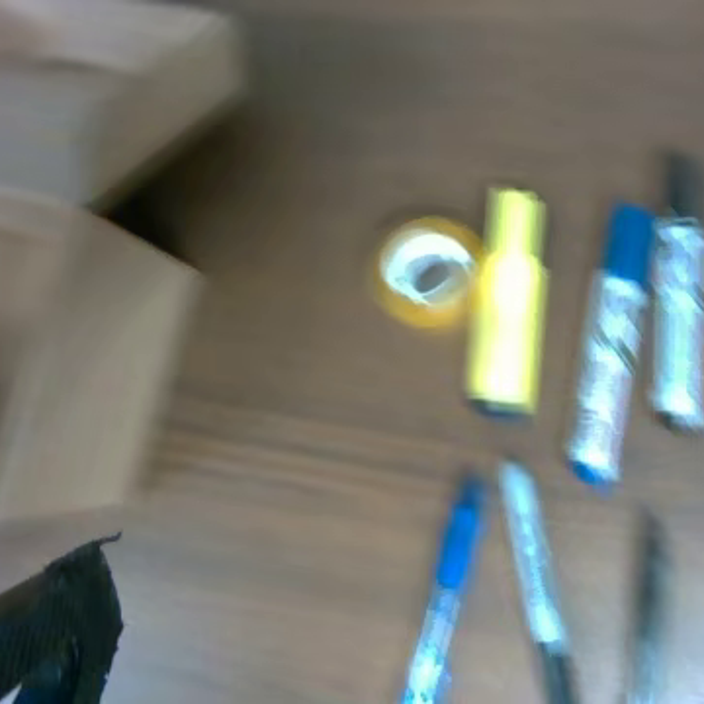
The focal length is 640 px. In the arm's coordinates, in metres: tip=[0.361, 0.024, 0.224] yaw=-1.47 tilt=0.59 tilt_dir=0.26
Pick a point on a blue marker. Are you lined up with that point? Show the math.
Blue marker: at (429, 675)
Going straight down, the gripper lands at: (480, 488)
Offset right in the image ≈ -0.026 m
Offset up in the image ≈ -0.093 m
Image right, in the arm's axes = (cos(yaw), sin(yaw)) = (cos(-1.47), sin(-1.47)) = (0.101, -0.995)
Image up, in the arm's axes = (-sin(yaw), cos(yaw)) = (0.995, 0.101)
Move = offset right × image right + offset up × image up = -0.026 × (0.101, -0.995) + (-0.093) × (0.995, 0.101) = (-0.095, 0.016) m
New position = tip + move = (0.361, 0.024) + (-0.095, 0.016) = (0.266, 0.040) m
Length of the move = √((-0.095)² + 0.016²) = 0.096 m
Lined up (within 0.02 m)? 0.096 ≥ 0.02, so no
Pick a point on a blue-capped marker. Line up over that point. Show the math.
Blue-capped marker: at (620, 286)
Going straight down, the gripper lands at: (480, 488)
Offset right in the image ≈ 0.070 m
Offset up in the image ≈ 0.100 m
Image right, in the arm's axes = (cos(yaw), sin(yaw)) = (cos(-1.47), sin(-1.47)) = (0.101, -0.995)
Image up, in the arm's axes = (-sin(yaw), cos(yaw)) = (0.995, 0.101)
Move = offset right × image right + offset up × image up = 0.070 × (0.101, -0.995) + 0.100 × (0.995, 0.101) = (0.107, -0.060) m
New position = tip + move = (0.361, 0.024) + (0.107, -0.060) = (0.468, -0.036) m
Length of the move = √(0.107² + (-0.060)²) = 0.123 m
Lined up before the move (within 0.02 m)? 0.123 ≥ 0.02, so no
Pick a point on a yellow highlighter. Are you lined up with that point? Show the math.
Yellow highlighter: at (507, 315)
Going straight down, the gripper lands at: (480, 488)
Offset right in the image ≈ 0.014 m
Offset up in the image ≈ 0.086 m
Image right, in the arm's axes = (cos(yaw), sin(yaw)) = (cos(-1.47), sin(-1.47)) = (0.101, -0.995)
Image up, in the arm's axes = (-sin(yaw), cos(yaw)) = (0.995, 0.101)
Move = offset right × image right + offset up × image up = 0.014 × (0.101, -0.995) + 0.086 × (0.995, 0.101) = (0.087, -0.005) m
New position = tip + move = (0.361, 0.024) + (0.087, -0.005) = (0.448, 0.019) m
Length of the move = √(0.087² + (-0.005)²) = 0.087 m
Lined up (within 0.02 m)? 0.087 ≥ 0.02, so no
